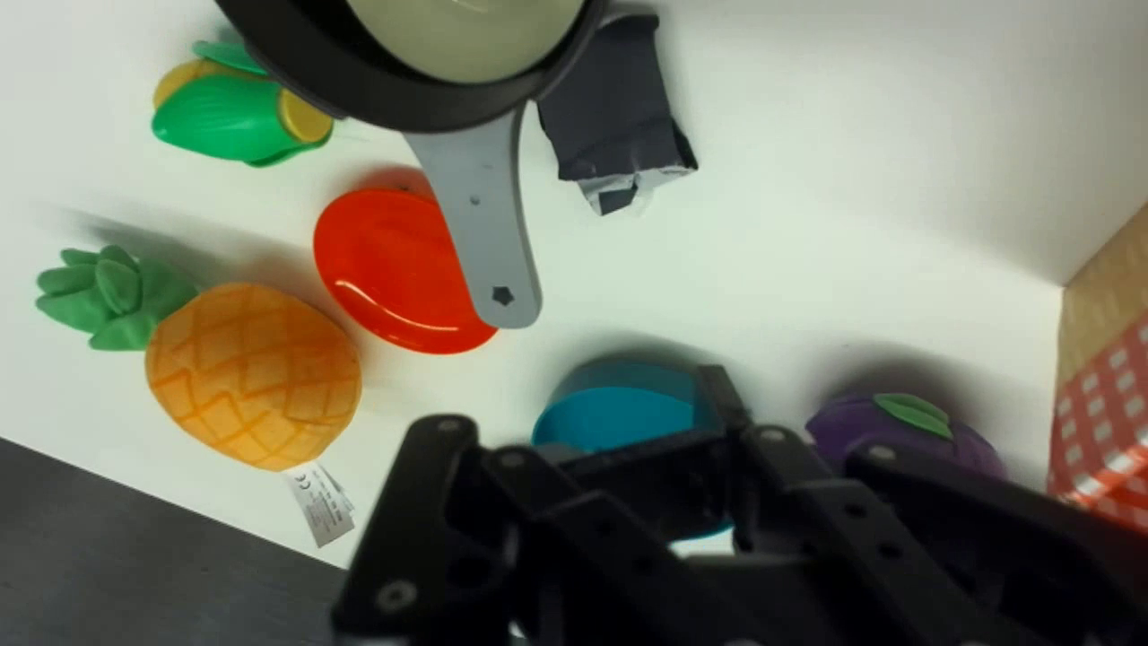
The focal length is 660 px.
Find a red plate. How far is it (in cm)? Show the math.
Pixel: (386, 269)
Edges: (354, 190), (432, 354)
Size in the image = √((432 − 354)² + (354 − 190)²) = 182 px
Physical size ≈ 9.0 cm
Depth = focal length × physical size / size in the image = 660 × 9.0 / 182 = 32.6 cm
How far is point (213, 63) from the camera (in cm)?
25.1
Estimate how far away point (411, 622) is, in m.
0.082
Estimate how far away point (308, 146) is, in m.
0.268
